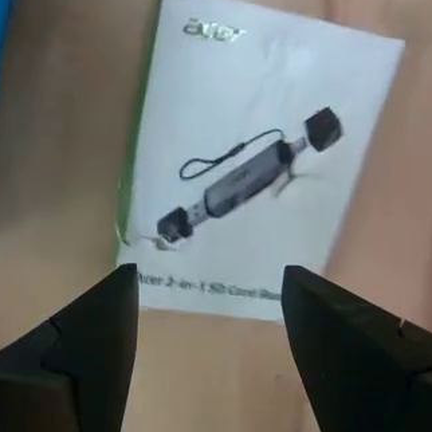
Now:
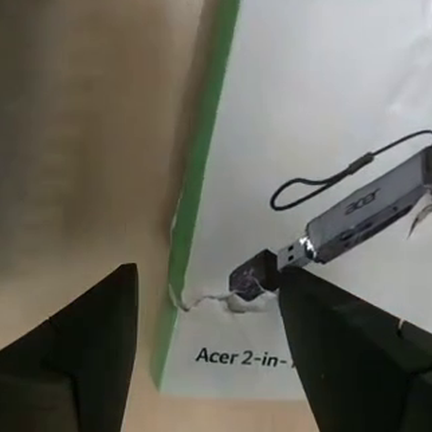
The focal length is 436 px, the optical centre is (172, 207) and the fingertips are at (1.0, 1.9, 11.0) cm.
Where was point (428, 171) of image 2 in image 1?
[281, 156]
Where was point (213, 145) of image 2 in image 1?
[141, 137]
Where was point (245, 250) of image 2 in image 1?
[166, 206]
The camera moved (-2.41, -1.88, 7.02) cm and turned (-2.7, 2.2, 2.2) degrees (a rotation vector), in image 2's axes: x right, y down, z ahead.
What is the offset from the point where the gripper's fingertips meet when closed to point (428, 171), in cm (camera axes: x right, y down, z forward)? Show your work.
Match in image 1: (281, 156)
Lens distortion: small
Corrected for the turn = (281, 156) rotated by (2.7, -2.2, -2.2) degrees = (262, 132)
Disparity in x = 262 - 428 = -166 px
Pixels from centre = 262 - 172 = 90 px
Depth = (focal length · move right - pixels from centre · move ahead) / disparity = (436 · (-2.41) - 90 · 7.02) / (-166) = (-1050.76 - 631.8) / (-166) = -1682.56 / (-166) = 10.1 cm
Right of the camera = (x - centre x) · depth / focal length = (428 - 172) · 10.1 / 436 = 5.9 cm
Down from the camera = (y - centre y) · depth / focal length = (171 - 207) · 10.1 / 436 = -0.8 cm
Offset = (right, down, depth) - fingertips = (5.9, -0.8, 10.1) - (1.0, 1.9, 11.0) = (4.9, -2.7, -0.9) cm
Between the fingers? no
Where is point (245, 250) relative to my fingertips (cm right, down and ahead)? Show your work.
Match in image 1: (166, 206)
Lens distortion: small
Corrected for the turn = (166, 206) rotated by (2.7, -2.2, -2.2) degrees = (149, 186)
Disparity in x = 149 - 245 = -96 px
Pixels from centre = 149 - 172 = -23 px
Depth = (focal length · move right - pixels from centre · move ahead) / disparity = (436 · (-2.41) - (-23) · 7.02) / (-96) = (-1050.76 - (-161.46)) / (-96) = -889.3 / (-96) = 9.3 cm
Right of the camera = (x - centre x) · depth / focal length = (245 - 172) · 9.3 / 436 = 1.6 cm
Down from the camera = (y - centre y) · depth / focal length = (250 - 207) · 9.3 / 436 = 0.9 cm
Offset = (right, down, depth) - fingertips = (1.6, 0.9, 9.3) - (1.0, 1.9, 11.0) = (0.6, -1.0, -1.7) cm
Between the fingers? maybe
